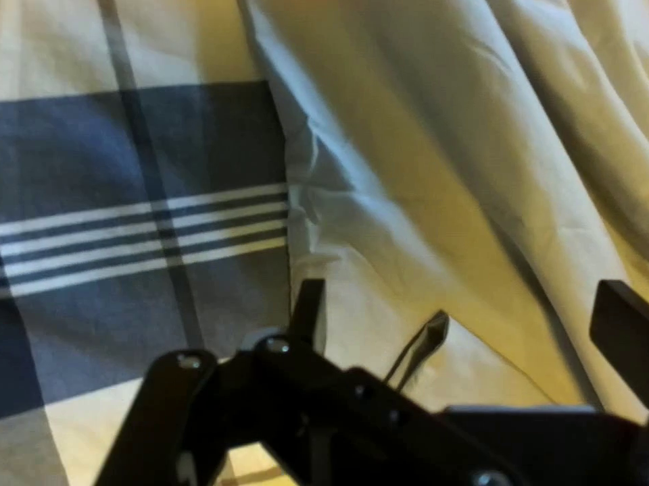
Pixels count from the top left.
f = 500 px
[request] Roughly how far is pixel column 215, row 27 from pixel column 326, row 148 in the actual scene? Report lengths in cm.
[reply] 8.8 cm
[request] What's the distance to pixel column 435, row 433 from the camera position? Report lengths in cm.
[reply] 7.7 cm
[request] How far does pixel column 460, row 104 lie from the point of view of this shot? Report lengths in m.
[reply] 0.301 m
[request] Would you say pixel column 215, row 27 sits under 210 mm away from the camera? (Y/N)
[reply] N
